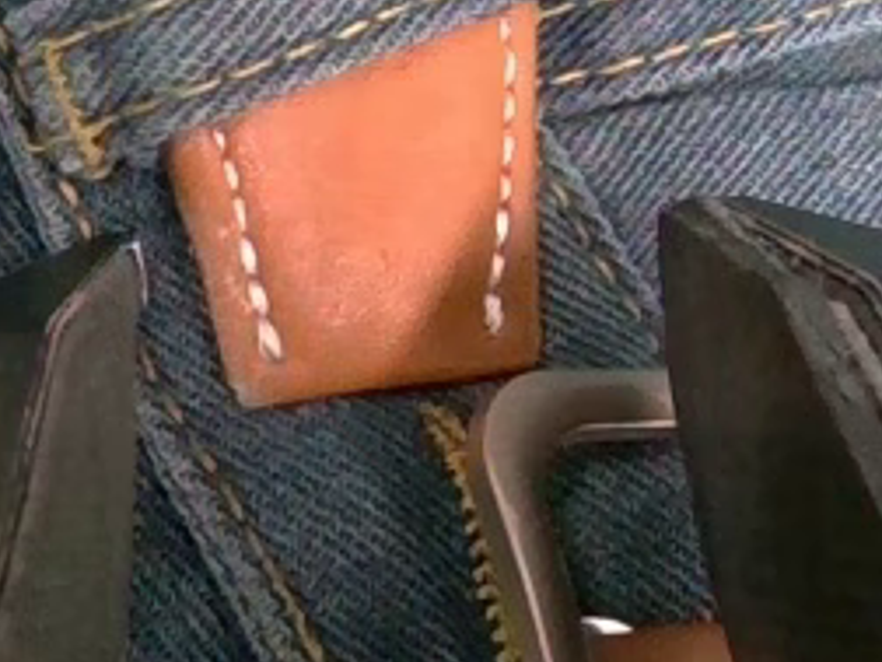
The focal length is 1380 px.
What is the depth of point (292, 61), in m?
0.10
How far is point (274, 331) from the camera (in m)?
0.10
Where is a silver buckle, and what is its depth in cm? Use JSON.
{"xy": [505, 474], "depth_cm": 9.0}
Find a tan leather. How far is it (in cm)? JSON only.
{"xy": [365, 218], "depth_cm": 9.9}
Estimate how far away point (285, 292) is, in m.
0.10
